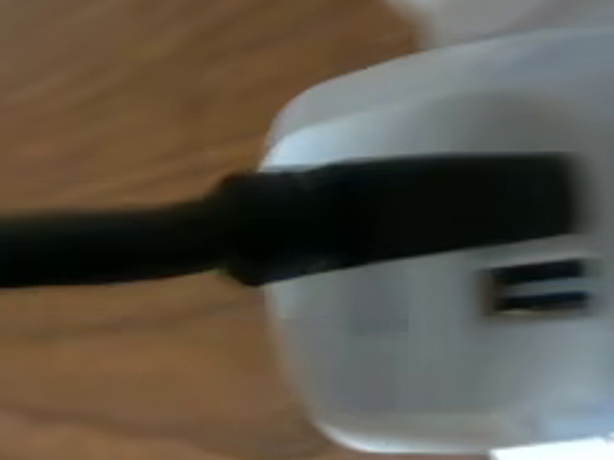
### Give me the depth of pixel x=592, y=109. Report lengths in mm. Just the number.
82

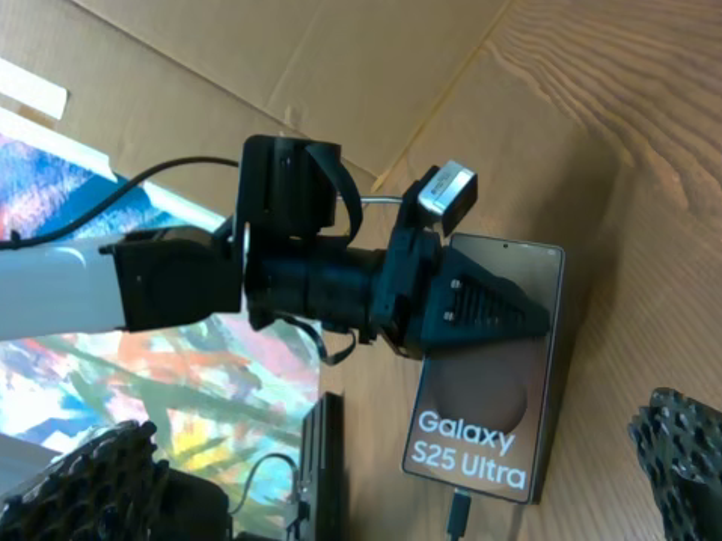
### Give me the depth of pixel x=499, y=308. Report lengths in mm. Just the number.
297

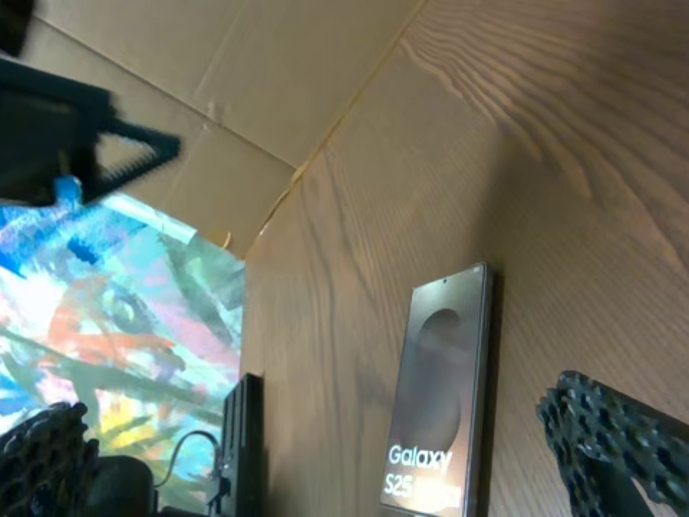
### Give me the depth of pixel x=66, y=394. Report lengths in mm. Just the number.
1107

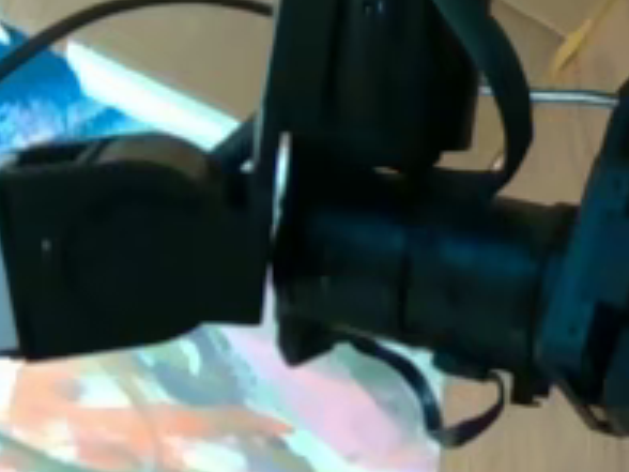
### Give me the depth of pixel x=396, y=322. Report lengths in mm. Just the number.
327

